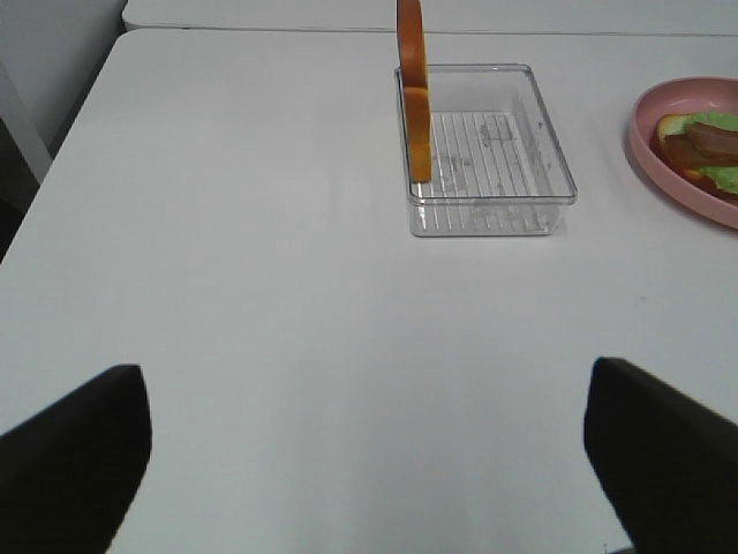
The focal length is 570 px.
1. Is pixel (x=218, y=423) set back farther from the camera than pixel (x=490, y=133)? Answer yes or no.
no
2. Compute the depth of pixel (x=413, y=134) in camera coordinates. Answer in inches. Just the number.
18.8
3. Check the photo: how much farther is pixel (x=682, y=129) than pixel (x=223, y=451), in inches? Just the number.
7.4
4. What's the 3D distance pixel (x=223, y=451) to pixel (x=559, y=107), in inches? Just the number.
18.4
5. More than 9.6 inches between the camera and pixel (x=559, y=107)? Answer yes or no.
yes
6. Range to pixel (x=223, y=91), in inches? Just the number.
24.1
